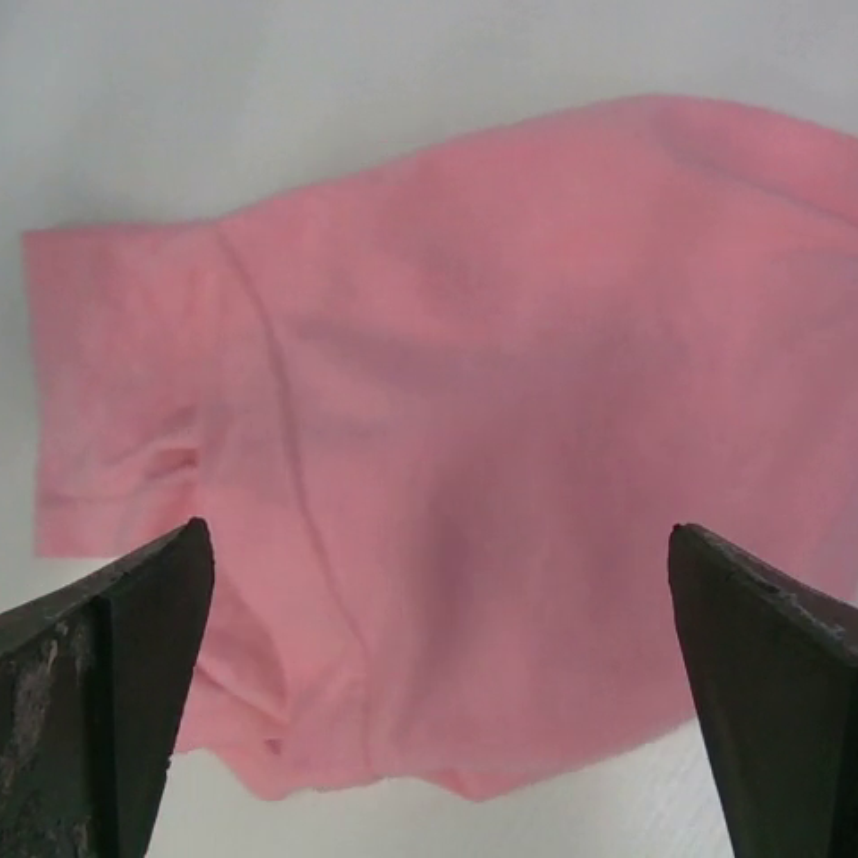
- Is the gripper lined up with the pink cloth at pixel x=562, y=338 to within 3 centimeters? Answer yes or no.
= no
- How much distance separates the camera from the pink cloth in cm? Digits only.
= 28.5
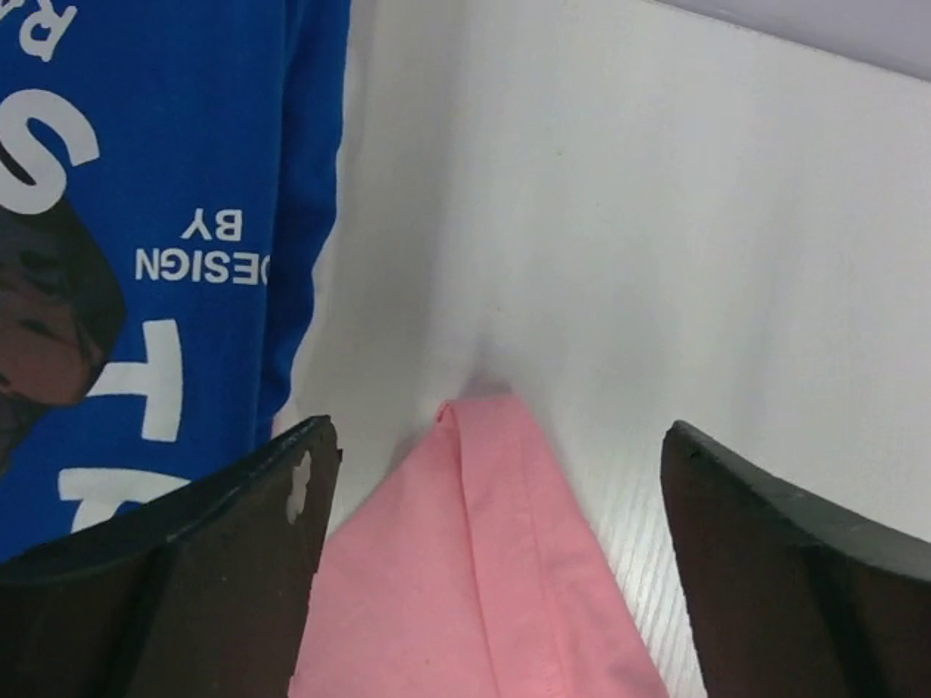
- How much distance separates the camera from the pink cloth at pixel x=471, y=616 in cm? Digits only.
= 23.6
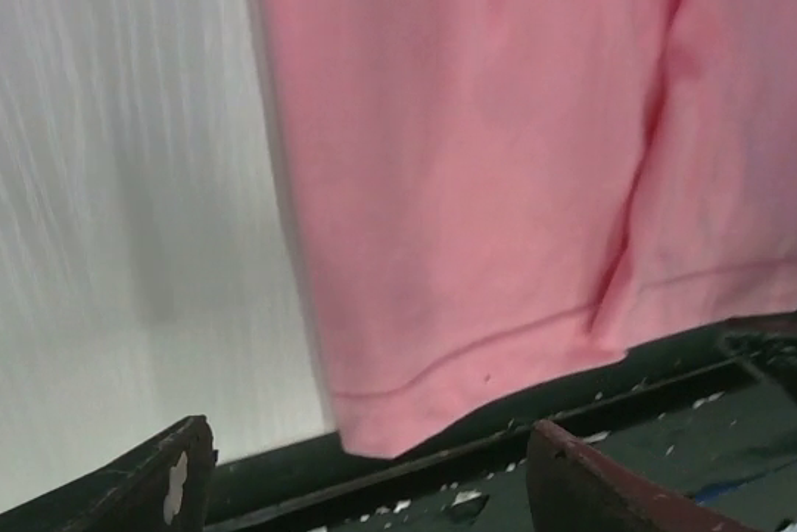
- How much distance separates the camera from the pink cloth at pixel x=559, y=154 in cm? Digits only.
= 19.5
